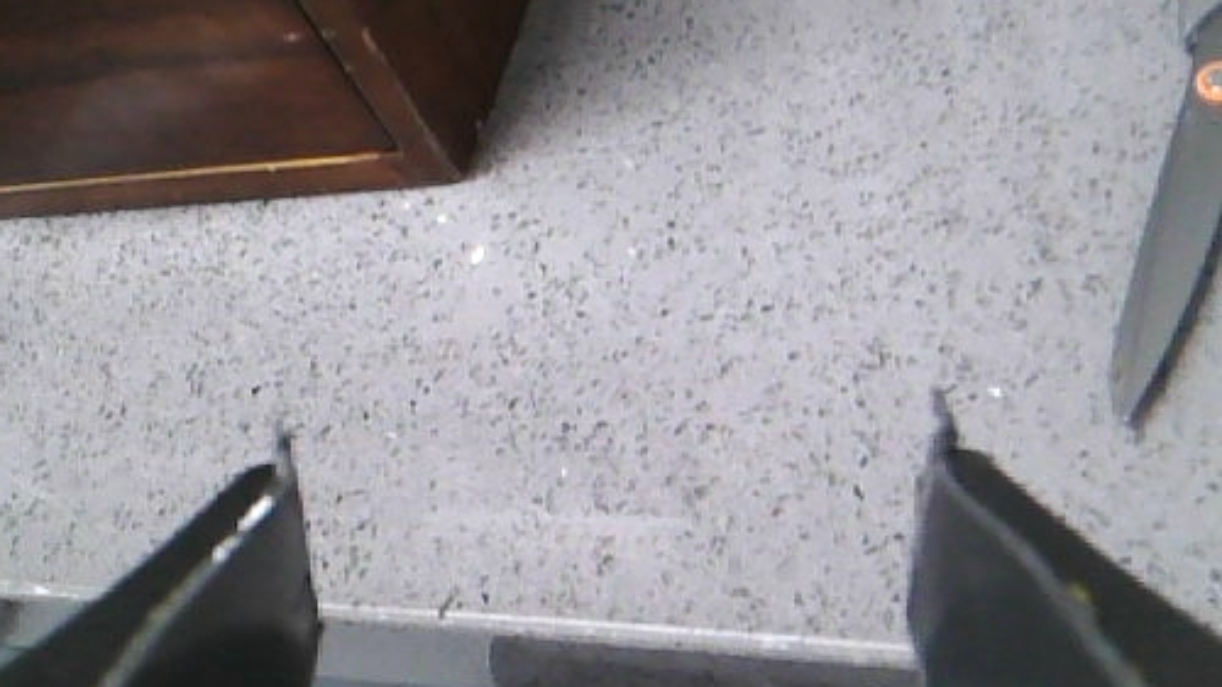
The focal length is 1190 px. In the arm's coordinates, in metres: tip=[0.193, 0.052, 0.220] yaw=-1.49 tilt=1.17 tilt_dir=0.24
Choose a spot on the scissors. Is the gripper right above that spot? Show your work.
Scissors: at (1220, 69)
Spot straight below the gripper: below the image
Error right in the image ≈ 0.104 m
Error up in the image ≈ 0.140 m
Image right, in the arm's axes = (cos(yaw), sin(yaw)) = (cos(-1.49), sin(-1.49)) = (0.081, -0.997)
Image up, in the arm's axes = (-sin(yaw), cos(yaw)) = (0.997, 0.081)
Move = error right · image right + error up · image up = 0.104 · (0.081, -0.997) + 0.140 · (0.997, 0.081) = (0.148, -0.092) m
Target = tip + move = (0.193, 0.052) + (0.148, -0.092) = (0.341, -0.040) m
Distance to move = √(0.148² + (-0.092)²) = 0.174 m
Lined up (within 0.02 m)? 0.174 ≥ 0.02, so no
